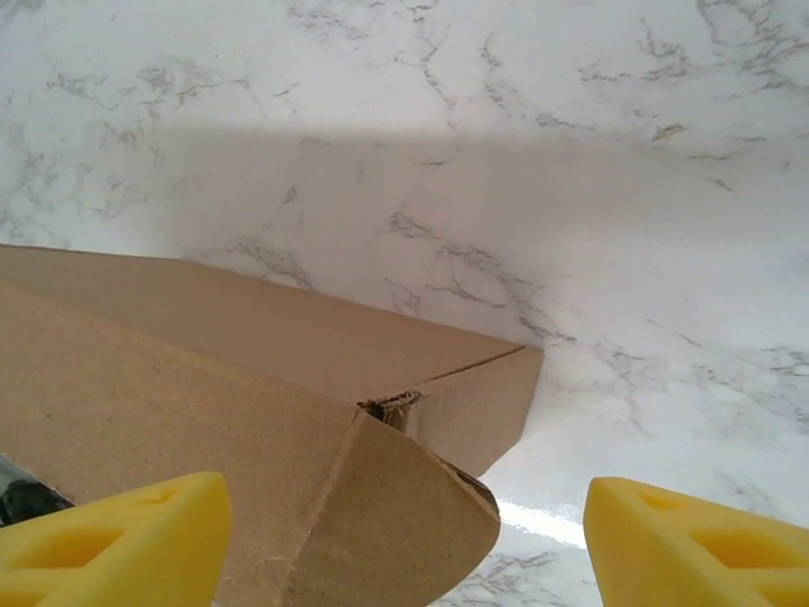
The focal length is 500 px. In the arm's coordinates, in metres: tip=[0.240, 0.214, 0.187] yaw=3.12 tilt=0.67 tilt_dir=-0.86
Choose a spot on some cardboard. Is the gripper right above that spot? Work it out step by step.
Cardboard: at (149, 369)
Spot straight below the gripper: (466, 463)
Offset right in the image ≈ -0.090 m
Offset up in the image ≈ 0.020 m
Image right, in the arm's axes = (cos(yaw), sin(yaw)) = (cos(3.12), sin(3.12)) = (-1.000, 0.022)
Image up, in the arm's axes = (-sin(yaw), cos(yaw)) = (-0.022, -1.000)
Move = offset right · image right + offset up · image up = -0.090 · (-1.000, 0.022) + 0.020 · (-0.022, -1.000) = (0.090, -0.022) m
Target = tip + move = (0.240, 0.214) + (0.090, -0.022) = (0.330, 0.192) m
Distance to move = √(0.090² + (-0.022)²) = 0.093 m
Lined up (within 0.02 m)? 0.093 ≥ 0.02, so no
